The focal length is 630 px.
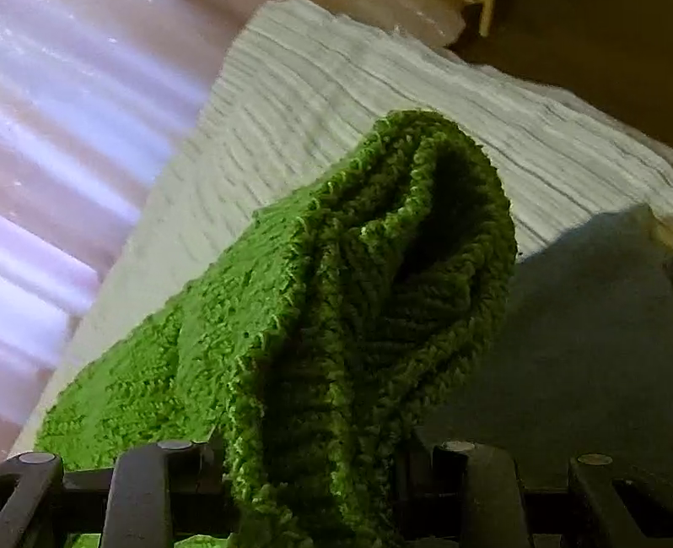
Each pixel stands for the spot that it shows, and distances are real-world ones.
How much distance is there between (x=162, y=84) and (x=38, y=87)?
0.983 ft

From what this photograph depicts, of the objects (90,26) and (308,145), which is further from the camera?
(90,26)

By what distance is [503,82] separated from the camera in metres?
0.44

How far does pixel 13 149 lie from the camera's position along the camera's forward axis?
1379 mm

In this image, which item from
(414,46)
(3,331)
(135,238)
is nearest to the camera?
(414,46)

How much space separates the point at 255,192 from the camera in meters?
0.67

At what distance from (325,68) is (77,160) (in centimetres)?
99.6

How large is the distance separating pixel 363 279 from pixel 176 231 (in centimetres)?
79.0

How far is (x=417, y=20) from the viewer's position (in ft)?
4.89

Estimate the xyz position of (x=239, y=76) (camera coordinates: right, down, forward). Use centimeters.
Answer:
(-14.6, -29.7, 91.8)

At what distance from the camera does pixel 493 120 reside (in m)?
0.42

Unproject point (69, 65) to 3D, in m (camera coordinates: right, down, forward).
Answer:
(-0.615, -0.483, 1.325)

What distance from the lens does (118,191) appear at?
4.923 feet

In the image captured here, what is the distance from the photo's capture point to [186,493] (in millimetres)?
93

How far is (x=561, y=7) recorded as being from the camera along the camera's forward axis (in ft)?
4.42

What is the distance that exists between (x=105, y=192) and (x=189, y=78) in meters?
0.35

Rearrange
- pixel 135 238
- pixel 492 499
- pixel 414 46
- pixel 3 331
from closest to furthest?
pixel 492 499
pixel 414 46
pixel 135 238
pixel 3 331

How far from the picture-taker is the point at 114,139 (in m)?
1.44

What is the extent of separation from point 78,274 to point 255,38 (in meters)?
0.93

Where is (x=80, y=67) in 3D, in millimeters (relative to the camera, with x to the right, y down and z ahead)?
(-591, -477, 1336)

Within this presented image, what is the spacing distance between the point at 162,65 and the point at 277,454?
144.1 centimetres

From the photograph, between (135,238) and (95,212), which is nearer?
(135,238)
